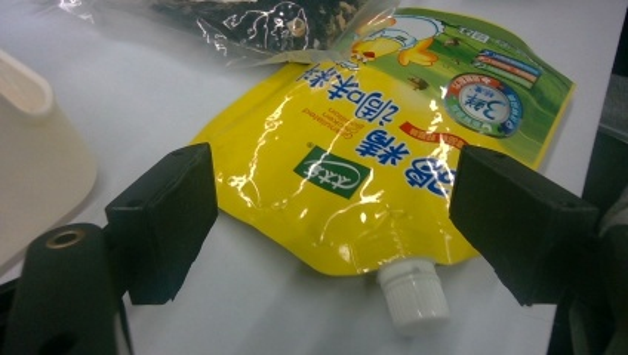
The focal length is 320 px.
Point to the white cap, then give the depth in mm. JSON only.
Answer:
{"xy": [413, 292], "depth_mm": 108}

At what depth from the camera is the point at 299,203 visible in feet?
0.47

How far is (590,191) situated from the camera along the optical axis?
0.17 metres

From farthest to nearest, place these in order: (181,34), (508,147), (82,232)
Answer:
(181,34) → (508,147) → (82,232)

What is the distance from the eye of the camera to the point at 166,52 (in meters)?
0.22

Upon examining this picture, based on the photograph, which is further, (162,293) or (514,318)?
(514,318)

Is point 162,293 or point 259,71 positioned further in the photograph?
point 259,71

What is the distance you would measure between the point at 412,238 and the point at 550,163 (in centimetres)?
10.4

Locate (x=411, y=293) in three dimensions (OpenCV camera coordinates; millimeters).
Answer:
(33, 39, 108)

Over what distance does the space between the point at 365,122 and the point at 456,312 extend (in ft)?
0.32

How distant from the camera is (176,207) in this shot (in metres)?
0.08

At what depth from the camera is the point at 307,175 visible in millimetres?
151

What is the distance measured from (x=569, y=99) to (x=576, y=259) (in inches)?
7.04

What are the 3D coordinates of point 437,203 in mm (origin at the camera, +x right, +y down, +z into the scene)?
(55, 11, 143)

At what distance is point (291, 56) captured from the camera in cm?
20.4

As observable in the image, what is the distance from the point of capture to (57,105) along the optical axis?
0.12 metres

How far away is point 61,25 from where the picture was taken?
0.24 meters

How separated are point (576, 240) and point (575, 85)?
176 millimetres
